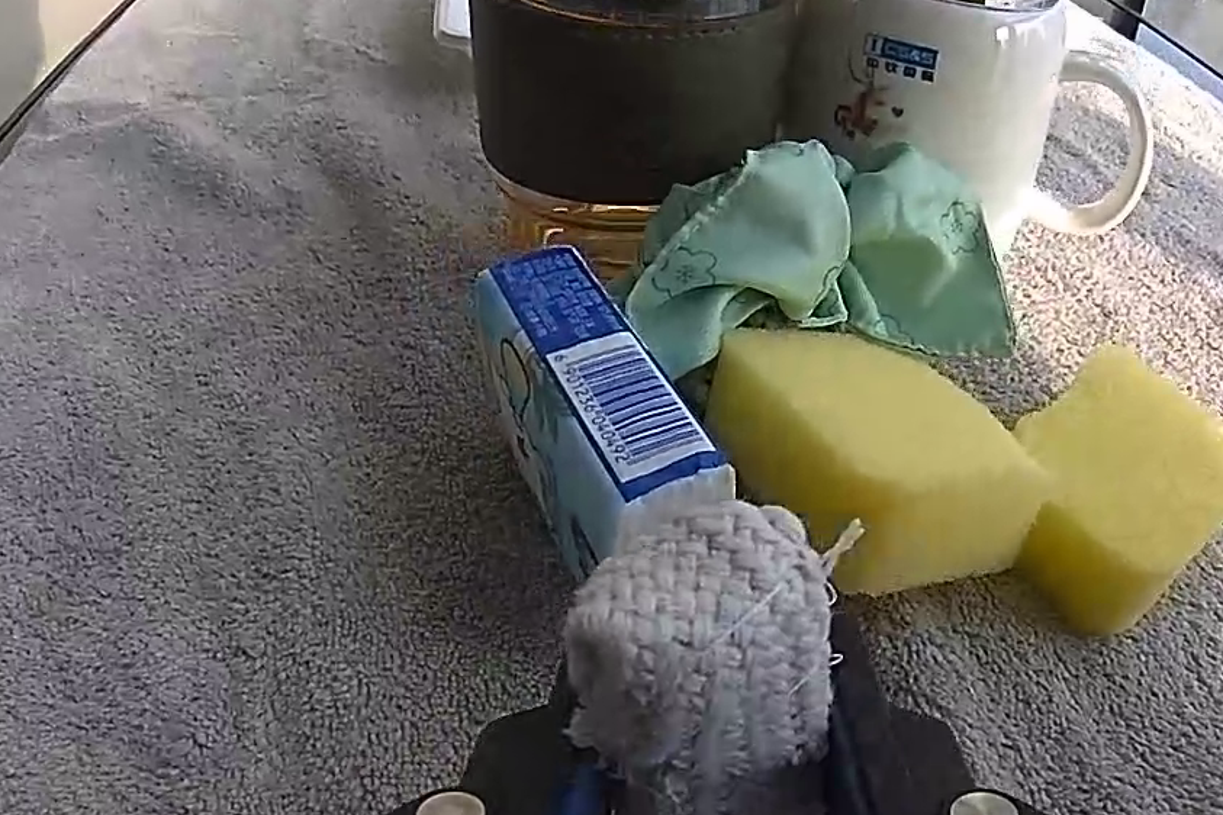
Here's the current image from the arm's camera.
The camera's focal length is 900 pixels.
To put the barcode on the opposite side of the yellow sponge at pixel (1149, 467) in the camera's view, should it be moved left or right?
right
If a short strip of tape had to go all the way around its width, which is it less likely to reach around, the barcode or the yellow sponge?
the yellow sponge
Would moving the gripper rightward in the image take it from the barcode toward the yellow sponge?
yes
In a selfie-style mirrored version of this photo, is the grey towel at pixel (174, 545) on the left side?
no
Rotate the picture 90 degrees clockwise: which edge, top or bottom, is the grey towel at pixel (174, 545) now closer to?
top
